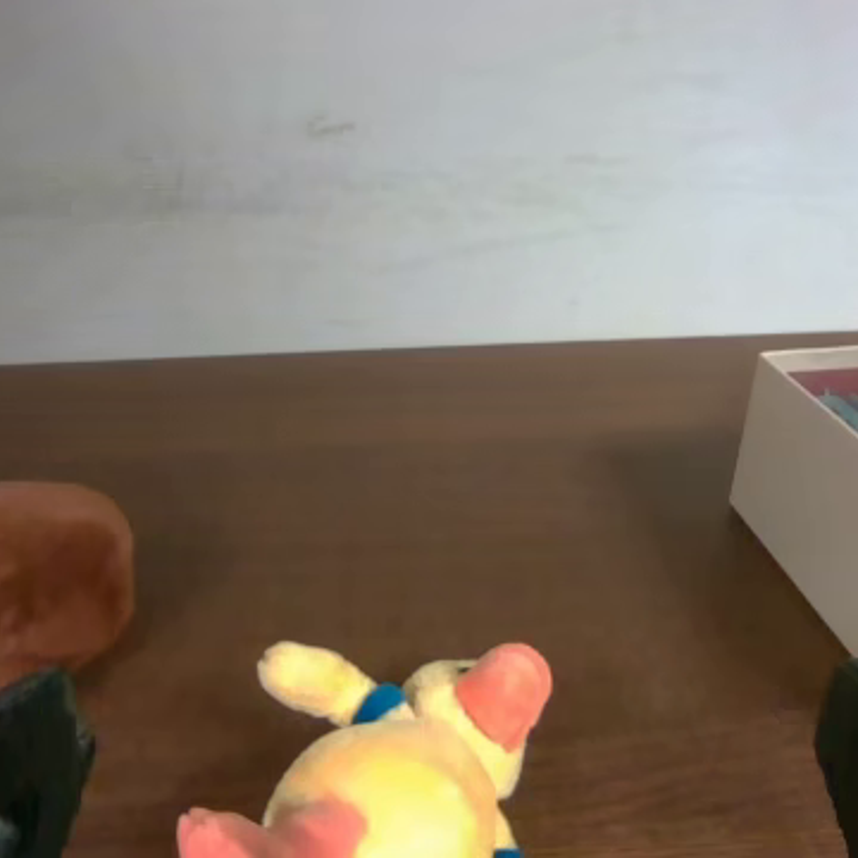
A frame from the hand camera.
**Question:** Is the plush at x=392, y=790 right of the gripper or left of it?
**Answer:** left

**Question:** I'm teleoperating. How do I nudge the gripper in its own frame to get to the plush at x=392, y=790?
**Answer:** left by 0.7 inches / down by 4.1 inches / forward by 2.8 inches

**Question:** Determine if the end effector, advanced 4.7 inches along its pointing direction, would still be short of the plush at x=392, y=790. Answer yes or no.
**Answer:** no

